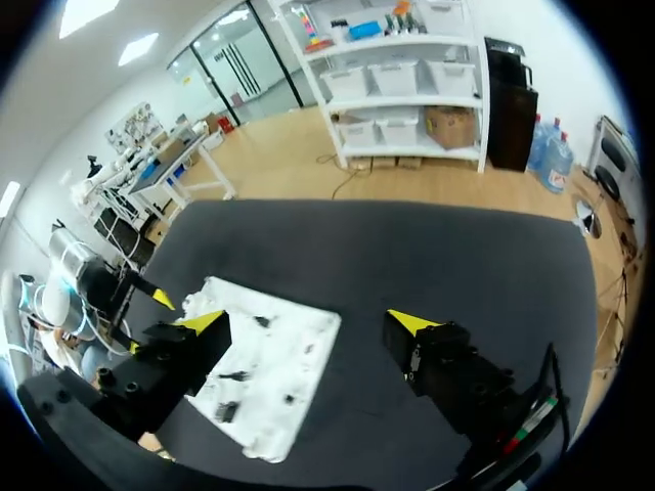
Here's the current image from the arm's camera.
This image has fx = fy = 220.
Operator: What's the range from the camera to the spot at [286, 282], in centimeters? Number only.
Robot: 35.7
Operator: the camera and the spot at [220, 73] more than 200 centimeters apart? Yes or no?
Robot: Yes
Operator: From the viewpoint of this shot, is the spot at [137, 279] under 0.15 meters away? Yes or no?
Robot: No
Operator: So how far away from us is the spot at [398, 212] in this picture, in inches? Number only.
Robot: 14.1
